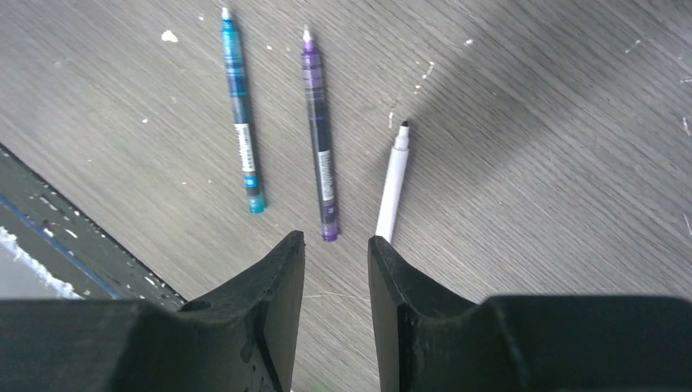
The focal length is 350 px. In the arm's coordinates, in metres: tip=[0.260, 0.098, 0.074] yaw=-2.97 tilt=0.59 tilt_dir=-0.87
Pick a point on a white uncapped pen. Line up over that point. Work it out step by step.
White uncapped pen: pixel (392, 184)
Going straight down, the gripper lands at: (371, 192)
Offset right in the picture ≈ 0.013 m
Offset up in the picture ≈ 0.009 m
Picture right, in the arm's axes = (cos(yaw), sin(yaw)) = (cos(-2.97), sin(-2.97)) = (-0.985, -0.171)
Picture up, in the arm's axes = (-sin(yaw), cos(yaw)) = (0.171, -0.985)
Move = offset right × picture right + offset up × picture up = 0.013 × (-0.985, -0.171) + 0.009 × (0.171, -0.985) = (-0.011, -0.011) m
Target = tip + move = (0.260, 0.098) + (-0.011, -0.011) = (0.249, 0.087) m
Length of the move = √((-0.011)² + (-0.011)²) = 0.016 m
Lined up to begin with (within 0.02 m)? 0.016 < 0.02, so yes
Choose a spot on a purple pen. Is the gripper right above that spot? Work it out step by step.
Purple pen: pixel (317, 131)
Going straight down, the gripper lands at: (371, 192)
Offset right in the picture ≈ -0.030 m
Offset up in the picture ≈ 0.036 m
Picture right, in the arm's axes = (cos(yaw), sin(yaw)) = (cos(-2.97), sin(-2.97)) = (-0.985, -0.171)
Picture up, in the arm's axes = (-sin(yaw), cos(yaw)) = (0.171, -0.985)
Move = offset right × picture right + offset up × picture up = -0.030 × (-0.985, -0.171) + 0.036 × (0.171, -0.985) = (0.036, -0.030) m
Target = tip + move = (0.260, 0.098) + (0.036, -0.030) = (0.296, 0.068) m
Length of the move = √(0.036² + (-0.030)²) = 0.047 m
Lined up (within 0.02 m)? 0.047 ≥ 0.02, so no
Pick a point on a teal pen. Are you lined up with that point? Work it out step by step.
Teal pen: pixel (243, 114)
Going straight down, the gripper lands at: (371, 192)
Offset right in the picture ≈ -0.077 m
Offset up in the picture ≈ 0.043 m
Picture right, in the arm's axes = (cos(yaw), sin(yaw)) = (cos(-2.97), sin(-2.97)) = (-0.985, -0.171)
Picture up, in the arm's axes = (-sin(yaw), cos(yaw)) = (0.171, -0.985)
Move = offset right × picture right + offset up × picture up = -0.077 × (-0.985, -0.171) + 0.043 × (0.171, -0.985) = (0.083, -0.029) m
Target = tip + move = (0.260, 0.098) + (0.083, -0.029) = (0.343, 0.069) m
Length of the move = √(0.083² + (-0.029)²) = 0.088 m
Lined up (within 0.02 m)? 0.088 ≥ 0.02, so no
